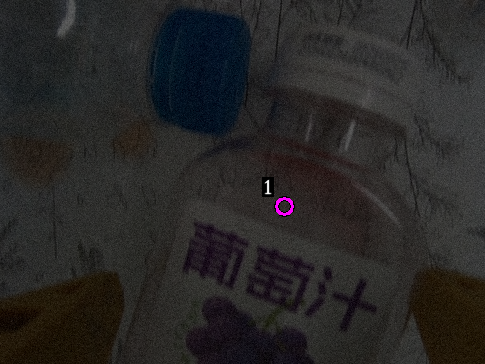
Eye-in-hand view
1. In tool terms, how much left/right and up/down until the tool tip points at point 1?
0.4 cm to the right and 3.3 cm up, roughly.
